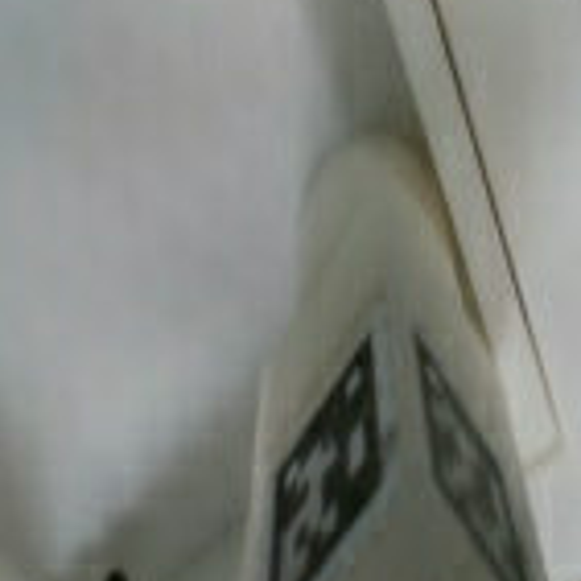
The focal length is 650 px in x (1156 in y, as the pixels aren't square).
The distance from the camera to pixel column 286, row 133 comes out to 14 centimeters.
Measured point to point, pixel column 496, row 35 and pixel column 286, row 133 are 5 centimeters apart.
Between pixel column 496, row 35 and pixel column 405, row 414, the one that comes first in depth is pixel column 405, row 414.
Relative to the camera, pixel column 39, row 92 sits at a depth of 14 centimeters.
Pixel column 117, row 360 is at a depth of 16 centimeters.
